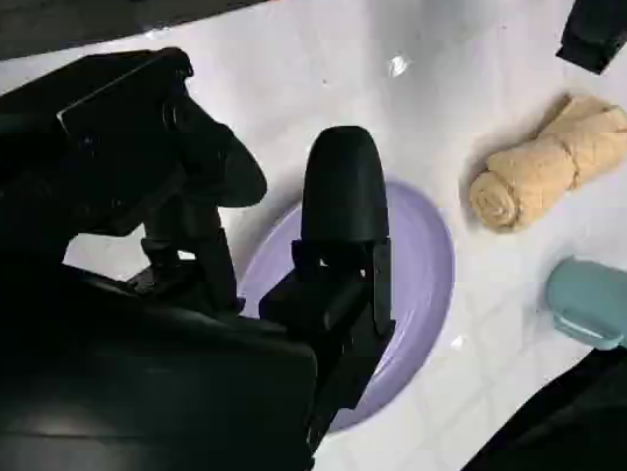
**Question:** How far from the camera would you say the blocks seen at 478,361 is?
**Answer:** Not in this picture.

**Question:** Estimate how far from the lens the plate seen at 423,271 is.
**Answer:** 36.7 centimetres.

